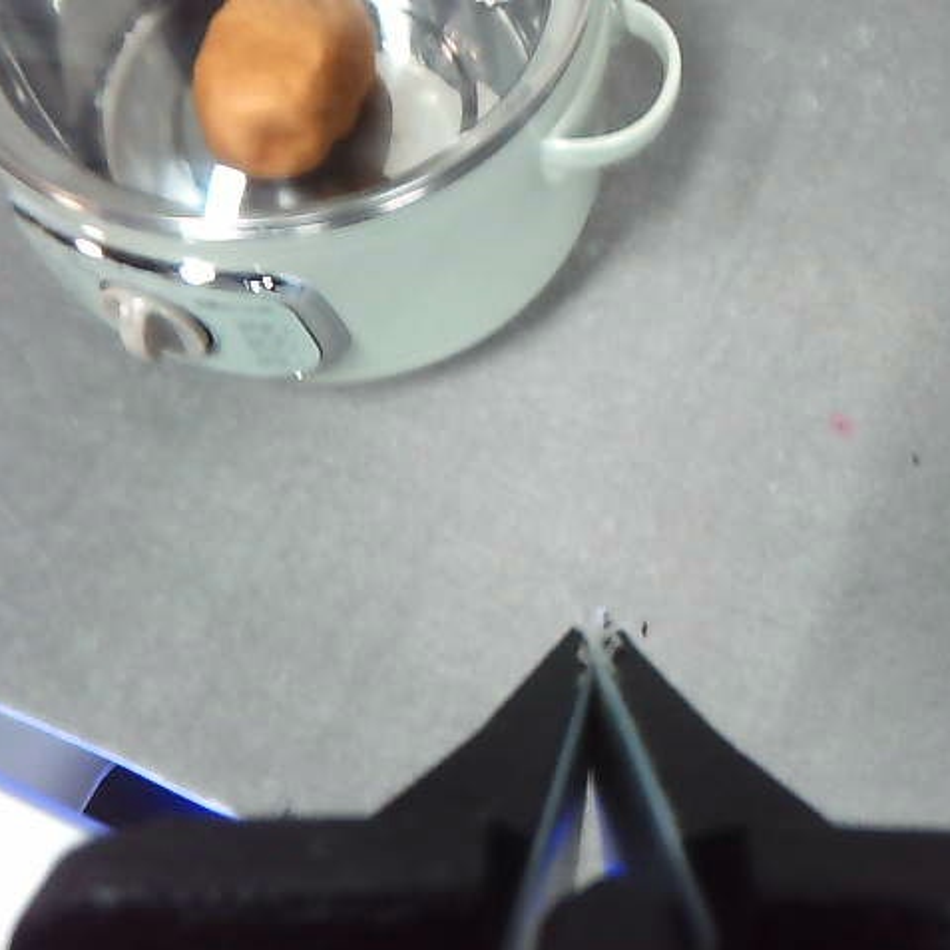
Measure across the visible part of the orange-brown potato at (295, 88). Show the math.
Physical size ≈ 6.9 cm
Edges: (194, 88), (371, 88)
Size in the image = 371 - 194 = 177 px
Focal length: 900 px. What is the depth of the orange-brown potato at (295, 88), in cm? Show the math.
Distance from the camera = focal length · physical size / size in the image = 900 · 6.9 / 177 = 35.1 cm
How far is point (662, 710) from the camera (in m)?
0.10
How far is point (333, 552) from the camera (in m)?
0.40
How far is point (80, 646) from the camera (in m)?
0.38
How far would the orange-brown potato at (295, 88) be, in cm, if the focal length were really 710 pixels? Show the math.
Distance from the camera = focal length · physical size / size in the image = 710 · 6.9 / 177 = 27.7 cm
